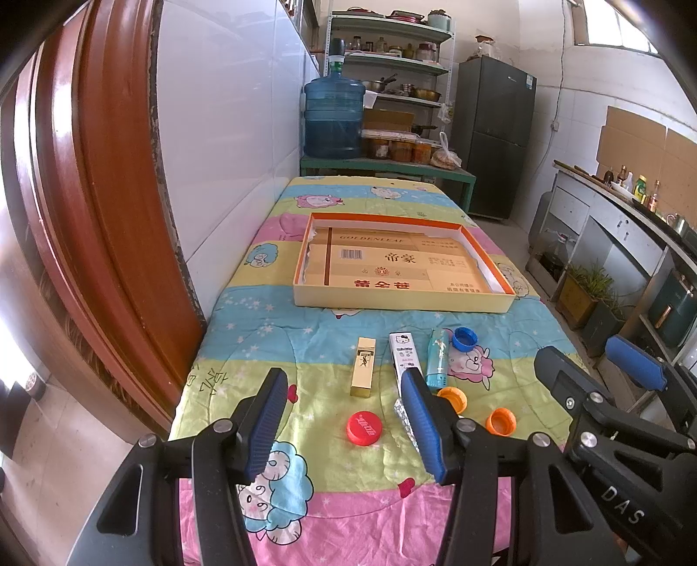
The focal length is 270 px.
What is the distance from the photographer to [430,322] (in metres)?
0.31

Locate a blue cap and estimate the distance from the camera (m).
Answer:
[464, 338], 0.294 m

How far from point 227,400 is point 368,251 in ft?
0.98

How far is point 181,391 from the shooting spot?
0.26m

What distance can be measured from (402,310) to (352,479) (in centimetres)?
20.9

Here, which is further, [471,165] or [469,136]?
[471,165]

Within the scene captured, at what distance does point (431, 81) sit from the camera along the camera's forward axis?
1.68 meters

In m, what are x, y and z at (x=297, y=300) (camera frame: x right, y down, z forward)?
(-0.057, -0.005, 0.316)

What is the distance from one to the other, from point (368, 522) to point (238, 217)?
440mm

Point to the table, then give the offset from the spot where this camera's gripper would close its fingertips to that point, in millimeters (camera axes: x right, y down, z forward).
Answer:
[270,331], offset (-83, -4, 161)

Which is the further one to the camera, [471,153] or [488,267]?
[471,153]

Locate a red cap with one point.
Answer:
(364, 429)

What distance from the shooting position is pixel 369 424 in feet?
0.68

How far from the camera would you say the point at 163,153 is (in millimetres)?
176

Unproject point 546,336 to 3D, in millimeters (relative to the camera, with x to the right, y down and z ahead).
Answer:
(289, 47, 304)

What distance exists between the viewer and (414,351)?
0.27 m

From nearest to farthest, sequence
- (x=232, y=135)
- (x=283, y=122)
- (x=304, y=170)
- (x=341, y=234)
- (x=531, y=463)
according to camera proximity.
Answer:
(x=531, y=463) < (x=232, y=135) < (x=341, y=234) < (x=283, y=122) < (x=304, y=170)

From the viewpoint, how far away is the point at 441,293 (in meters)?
0.31

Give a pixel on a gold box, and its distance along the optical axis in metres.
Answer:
(363, 367), 0.245 metres

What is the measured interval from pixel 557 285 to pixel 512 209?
50.26 inches

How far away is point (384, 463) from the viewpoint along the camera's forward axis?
0.19 metres
